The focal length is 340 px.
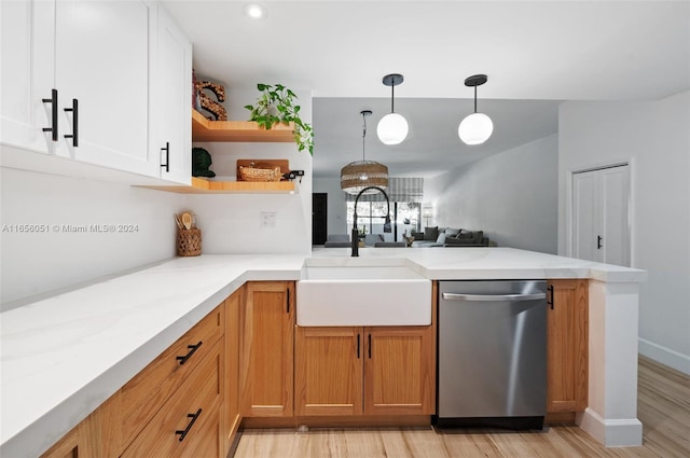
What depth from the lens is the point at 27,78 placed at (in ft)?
2.70

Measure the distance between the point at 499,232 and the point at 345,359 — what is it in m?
6.08

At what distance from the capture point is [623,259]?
3.38 meters

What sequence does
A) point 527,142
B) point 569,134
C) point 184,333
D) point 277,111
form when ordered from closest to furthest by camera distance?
point 184,333
point 277,111
point 569,134
point 527,142

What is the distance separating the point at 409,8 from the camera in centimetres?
159

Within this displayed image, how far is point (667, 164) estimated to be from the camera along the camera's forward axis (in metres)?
2.95

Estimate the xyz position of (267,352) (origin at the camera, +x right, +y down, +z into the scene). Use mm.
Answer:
(-401, 646, 1772)

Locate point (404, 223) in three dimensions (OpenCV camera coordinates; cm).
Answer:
(205, -18, 1164)

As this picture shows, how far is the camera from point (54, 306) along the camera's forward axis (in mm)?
1012

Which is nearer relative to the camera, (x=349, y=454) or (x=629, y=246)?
(x=349, y=454)

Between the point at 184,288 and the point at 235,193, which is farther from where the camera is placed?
the point at 235,193

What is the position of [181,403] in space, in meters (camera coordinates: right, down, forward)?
(-0.48, 0.52, 1.01)

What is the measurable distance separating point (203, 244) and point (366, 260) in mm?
1180

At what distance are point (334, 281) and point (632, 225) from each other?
319cm

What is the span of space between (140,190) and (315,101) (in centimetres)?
258

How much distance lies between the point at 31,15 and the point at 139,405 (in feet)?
3.22

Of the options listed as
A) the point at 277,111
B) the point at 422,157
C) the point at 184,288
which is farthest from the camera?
the point at 422,157

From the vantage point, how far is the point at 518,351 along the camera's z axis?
5.90 ft

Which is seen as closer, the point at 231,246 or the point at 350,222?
the point at 231,246

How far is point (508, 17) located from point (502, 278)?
1.30 metres

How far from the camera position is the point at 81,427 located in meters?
0.59

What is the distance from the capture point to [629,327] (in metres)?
1.78

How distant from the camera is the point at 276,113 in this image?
216 cm
